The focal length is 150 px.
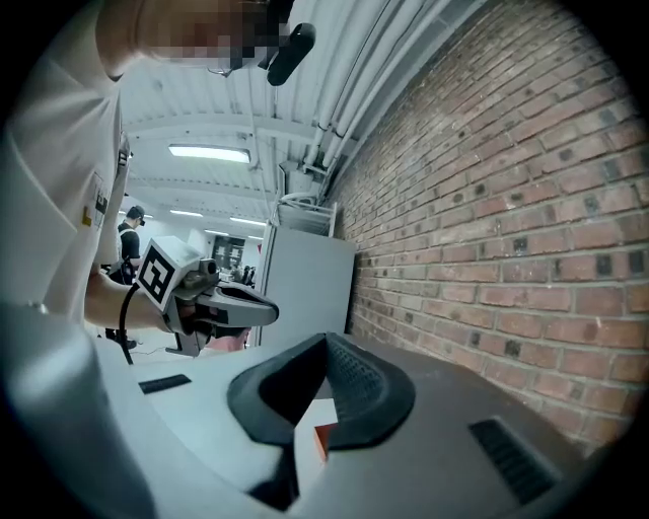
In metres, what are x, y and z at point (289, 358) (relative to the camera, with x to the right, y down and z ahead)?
(-0.017, 0.048, 0.065)

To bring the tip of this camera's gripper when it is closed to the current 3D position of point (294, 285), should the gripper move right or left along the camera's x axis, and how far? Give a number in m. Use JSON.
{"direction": "left", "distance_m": 0.166}

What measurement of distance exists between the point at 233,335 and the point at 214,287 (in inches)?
2.97

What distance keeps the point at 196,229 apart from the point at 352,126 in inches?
216.59

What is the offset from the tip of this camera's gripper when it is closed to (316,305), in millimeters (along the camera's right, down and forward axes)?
(-45, 223, 757)

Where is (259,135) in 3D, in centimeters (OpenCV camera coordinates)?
(-79.7, -146.9, 145.1)

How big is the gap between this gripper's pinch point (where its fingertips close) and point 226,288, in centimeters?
17.7

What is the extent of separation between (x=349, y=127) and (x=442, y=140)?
91.9 centimetres

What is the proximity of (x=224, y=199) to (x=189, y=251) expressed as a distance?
4.271 metres

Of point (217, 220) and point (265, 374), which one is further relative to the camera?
point (217, 220)

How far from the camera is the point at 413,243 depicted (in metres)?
0.578

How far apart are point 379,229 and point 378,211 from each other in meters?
0.125

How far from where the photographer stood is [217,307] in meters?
0.162

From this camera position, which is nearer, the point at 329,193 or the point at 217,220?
the point at 329,193

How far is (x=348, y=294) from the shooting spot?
36.43 inches

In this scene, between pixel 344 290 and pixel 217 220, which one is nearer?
pixel 344 290

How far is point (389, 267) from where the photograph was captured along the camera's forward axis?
70.5 cm

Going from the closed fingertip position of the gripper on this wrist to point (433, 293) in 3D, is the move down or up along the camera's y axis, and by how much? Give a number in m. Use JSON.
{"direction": "down", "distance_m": 0.066}

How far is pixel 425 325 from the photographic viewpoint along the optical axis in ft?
1.473

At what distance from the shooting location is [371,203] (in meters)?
0.965

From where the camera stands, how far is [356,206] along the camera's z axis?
1.216 metres

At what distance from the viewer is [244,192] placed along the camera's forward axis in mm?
3064

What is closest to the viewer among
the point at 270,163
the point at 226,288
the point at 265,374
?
the point at 265,374

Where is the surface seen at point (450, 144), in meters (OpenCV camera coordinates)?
(0.467, -0.426, 0.395)

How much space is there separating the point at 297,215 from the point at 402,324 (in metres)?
1.414

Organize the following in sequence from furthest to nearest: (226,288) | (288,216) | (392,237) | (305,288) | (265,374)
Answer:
(288,216)
(305,288)
(392,237)
(226,288)
(265,374)

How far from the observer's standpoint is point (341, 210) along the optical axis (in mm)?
1592
